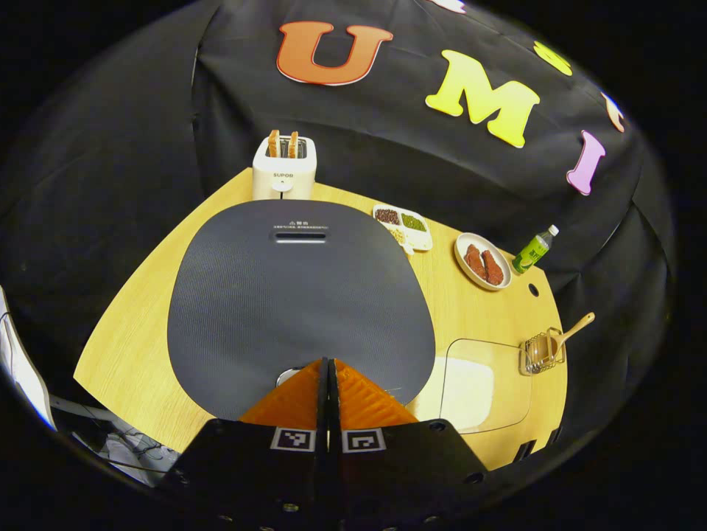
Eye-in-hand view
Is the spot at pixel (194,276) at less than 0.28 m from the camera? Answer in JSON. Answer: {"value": true}
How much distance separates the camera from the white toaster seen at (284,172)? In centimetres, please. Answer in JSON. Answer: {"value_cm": 34.5}
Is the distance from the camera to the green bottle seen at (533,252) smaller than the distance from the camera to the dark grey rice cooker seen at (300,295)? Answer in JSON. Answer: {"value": false}
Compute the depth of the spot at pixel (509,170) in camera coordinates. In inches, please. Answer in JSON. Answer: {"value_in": 21.9}
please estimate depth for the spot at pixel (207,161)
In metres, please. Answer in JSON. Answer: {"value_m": 0.627}
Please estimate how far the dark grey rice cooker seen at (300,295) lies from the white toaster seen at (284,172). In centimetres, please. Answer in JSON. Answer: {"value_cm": 27.5}
